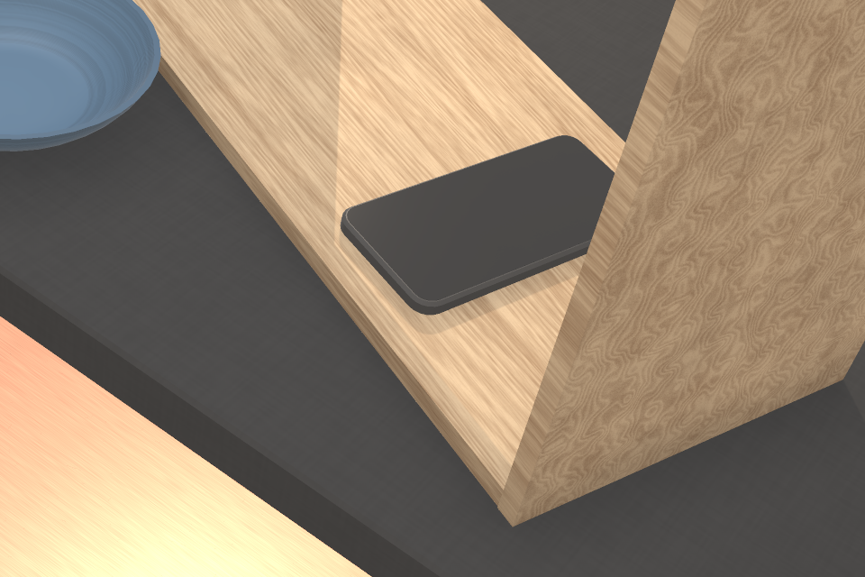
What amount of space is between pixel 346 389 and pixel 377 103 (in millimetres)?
182

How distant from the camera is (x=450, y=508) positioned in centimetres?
58.7

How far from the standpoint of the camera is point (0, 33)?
2.414ft

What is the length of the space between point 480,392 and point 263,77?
0.712 feet

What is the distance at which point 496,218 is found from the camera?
68.7 cm

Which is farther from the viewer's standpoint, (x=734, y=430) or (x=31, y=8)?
(x=31, y=8)

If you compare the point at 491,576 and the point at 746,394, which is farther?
the point at 746,394

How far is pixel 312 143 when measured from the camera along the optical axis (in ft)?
2.34

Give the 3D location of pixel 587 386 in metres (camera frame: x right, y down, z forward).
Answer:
(0.055, 0.035, 0.540)

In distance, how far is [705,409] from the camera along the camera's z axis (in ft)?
2.02

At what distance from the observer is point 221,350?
62.4 cm

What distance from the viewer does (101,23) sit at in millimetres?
736

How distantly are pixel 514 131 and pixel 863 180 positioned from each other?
0.23m

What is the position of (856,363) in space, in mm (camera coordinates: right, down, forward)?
(193, 34, 691)

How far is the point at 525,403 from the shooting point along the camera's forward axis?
62.0 cm

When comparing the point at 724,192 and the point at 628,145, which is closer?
the point at 628,145

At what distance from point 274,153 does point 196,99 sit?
0.166ft
